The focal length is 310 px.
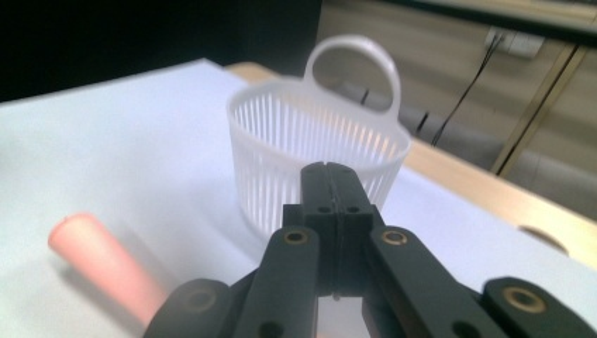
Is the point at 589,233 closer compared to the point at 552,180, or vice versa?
the point at 589,233

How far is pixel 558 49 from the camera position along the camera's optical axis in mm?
1009

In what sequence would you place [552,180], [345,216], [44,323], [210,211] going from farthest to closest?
[552,180], [210,211], [44,323], [345,216]

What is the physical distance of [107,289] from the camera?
18.2 centimetres

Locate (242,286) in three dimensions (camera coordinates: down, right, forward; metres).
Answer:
(0.025, -0.011, 0.064)

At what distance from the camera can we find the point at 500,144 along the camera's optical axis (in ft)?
4.236

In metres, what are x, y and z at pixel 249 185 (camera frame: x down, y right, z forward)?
(0.013, -0.035, 0.224)

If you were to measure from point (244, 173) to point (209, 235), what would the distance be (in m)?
0.063

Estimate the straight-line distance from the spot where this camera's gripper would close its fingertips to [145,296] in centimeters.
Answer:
13.6

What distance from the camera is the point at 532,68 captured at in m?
1.073

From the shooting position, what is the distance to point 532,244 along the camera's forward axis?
264mm

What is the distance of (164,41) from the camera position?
105.6cm

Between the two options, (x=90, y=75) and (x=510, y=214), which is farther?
(x=90, y=75)

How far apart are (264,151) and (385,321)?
13.9 centimetres

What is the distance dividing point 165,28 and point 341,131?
1.025 m

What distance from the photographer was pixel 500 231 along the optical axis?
0.898 feet

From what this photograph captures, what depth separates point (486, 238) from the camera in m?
0.265

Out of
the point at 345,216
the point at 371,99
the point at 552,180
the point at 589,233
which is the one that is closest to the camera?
the point at 345,216

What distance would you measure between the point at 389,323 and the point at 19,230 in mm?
294

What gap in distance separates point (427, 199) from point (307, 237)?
0.854ft

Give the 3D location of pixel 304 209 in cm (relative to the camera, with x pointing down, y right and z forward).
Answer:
(1.1, 0.2, 8.2)

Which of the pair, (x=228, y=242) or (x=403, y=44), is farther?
(x=403, y=44)

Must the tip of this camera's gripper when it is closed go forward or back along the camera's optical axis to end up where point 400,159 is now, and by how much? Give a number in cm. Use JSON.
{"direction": "forward", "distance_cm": 7.9}

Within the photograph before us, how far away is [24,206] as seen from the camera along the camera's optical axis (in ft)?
0.839

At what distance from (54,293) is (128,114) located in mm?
245

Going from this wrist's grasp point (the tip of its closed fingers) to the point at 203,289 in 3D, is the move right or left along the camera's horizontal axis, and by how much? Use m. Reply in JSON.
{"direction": "left", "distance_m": 0.027}

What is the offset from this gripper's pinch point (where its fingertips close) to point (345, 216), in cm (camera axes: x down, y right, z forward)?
(0.6, 0.3, -3.4)
